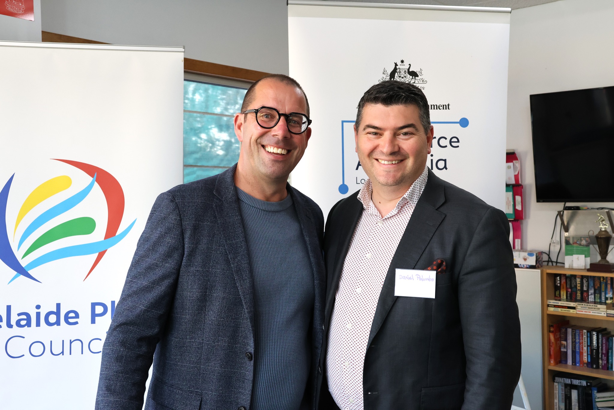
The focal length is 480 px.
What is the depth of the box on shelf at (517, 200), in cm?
465.6
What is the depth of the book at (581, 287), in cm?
413.3
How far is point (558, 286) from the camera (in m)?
4.266
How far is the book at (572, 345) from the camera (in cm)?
421.5
